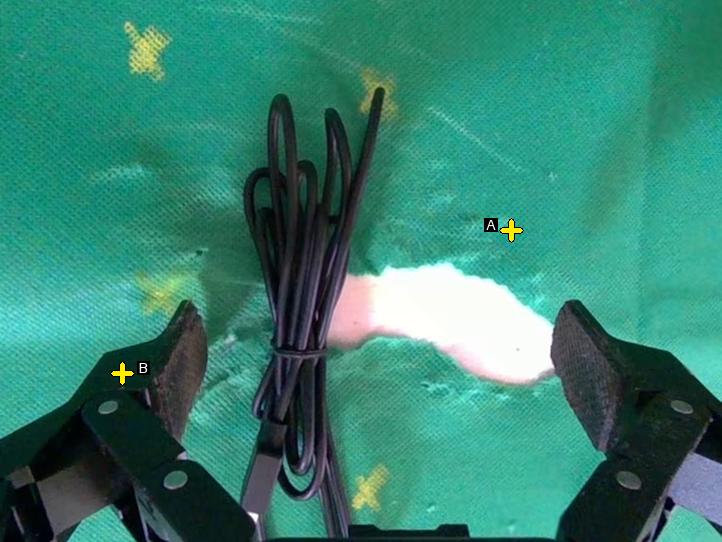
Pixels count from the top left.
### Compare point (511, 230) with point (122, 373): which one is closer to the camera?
Point (122, 373)

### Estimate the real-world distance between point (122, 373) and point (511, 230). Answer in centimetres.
13 cm

